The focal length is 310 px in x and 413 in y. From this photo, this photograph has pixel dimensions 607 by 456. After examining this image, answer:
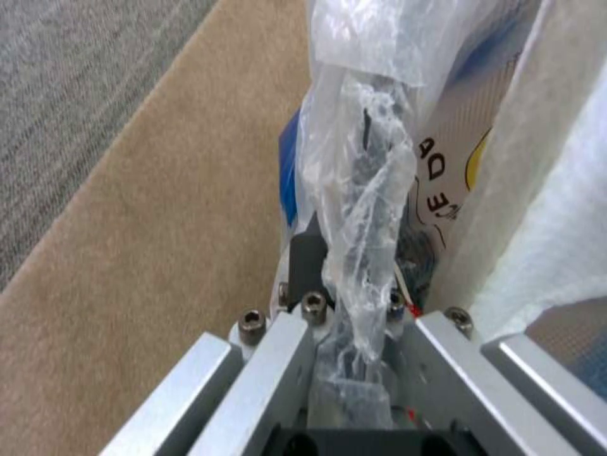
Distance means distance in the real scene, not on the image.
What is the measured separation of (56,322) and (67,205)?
10.5 centimetres

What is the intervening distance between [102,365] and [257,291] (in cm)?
17.3

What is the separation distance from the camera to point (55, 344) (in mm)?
305

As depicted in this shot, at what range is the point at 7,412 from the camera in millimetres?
279

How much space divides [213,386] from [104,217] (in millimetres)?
353

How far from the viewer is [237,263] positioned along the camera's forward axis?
0.389 m

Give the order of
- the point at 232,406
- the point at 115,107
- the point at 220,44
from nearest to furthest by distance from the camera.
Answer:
the point at 232,406, the point at 115,107, the point at 220,44

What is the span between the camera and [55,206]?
35.2 centimetres

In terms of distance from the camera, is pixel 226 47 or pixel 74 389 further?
pixel 226 47

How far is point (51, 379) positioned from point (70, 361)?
0.059ft

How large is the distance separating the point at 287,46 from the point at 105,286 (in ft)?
1.268

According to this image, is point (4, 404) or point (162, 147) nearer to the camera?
point (4, 404)

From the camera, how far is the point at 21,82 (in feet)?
1.233

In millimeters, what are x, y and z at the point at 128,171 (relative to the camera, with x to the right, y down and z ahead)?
(-219, -55, 380)

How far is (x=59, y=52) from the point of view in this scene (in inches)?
15.80

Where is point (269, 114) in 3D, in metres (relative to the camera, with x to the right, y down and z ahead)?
(-0.052, -0.132, 0.468)

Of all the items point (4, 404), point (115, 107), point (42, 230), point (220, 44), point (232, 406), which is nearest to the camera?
point (232, 406)

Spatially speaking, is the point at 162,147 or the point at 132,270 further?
the point at 162,147

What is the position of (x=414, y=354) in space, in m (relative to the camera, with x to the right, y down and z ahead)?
(0.034, 0.028, 0.093)

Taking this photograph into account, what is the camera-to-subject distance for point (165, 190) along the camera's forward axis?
1.266 ft

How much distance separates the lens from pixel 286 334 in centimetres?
8.7

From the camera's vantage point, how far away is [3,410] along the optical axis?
0.279m

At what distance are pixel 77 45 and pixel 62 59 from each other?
25mm
